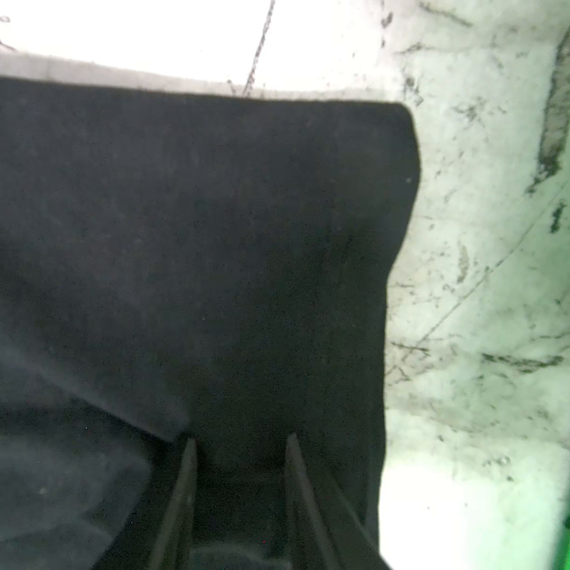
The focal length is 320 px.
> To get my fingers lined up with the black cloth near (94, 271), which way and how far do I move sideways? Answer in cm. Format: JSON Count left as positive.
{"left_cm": 4}
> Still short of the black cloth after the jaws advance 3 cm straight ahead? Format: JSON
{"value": false}
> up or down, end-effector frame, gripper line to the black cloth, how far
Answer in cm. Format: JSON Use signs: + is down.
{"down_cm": -5}
